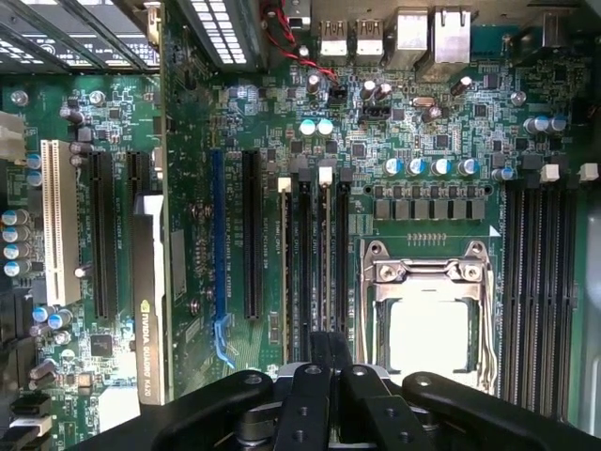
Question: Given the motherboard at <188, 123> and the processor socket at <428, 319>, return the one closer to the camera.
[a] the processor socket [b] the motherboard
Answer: [b]

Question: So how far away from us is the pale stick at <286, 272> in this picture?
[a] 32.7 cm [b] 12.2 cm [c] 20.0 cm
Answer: [c]

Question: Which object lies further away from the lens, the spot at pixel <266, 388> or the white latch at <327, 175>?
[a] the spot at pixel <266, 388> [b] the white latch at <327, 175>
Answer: [b]

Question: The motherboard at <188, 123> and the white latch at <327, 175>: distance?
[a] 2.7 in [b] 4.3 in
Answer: [a]

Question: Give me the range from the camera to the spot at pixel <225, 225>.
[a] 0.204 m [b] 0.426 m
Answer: [a]

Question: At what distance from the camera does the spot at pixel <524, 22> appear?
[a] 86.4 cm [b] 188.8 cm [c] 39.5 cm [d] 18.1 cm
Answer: [d]

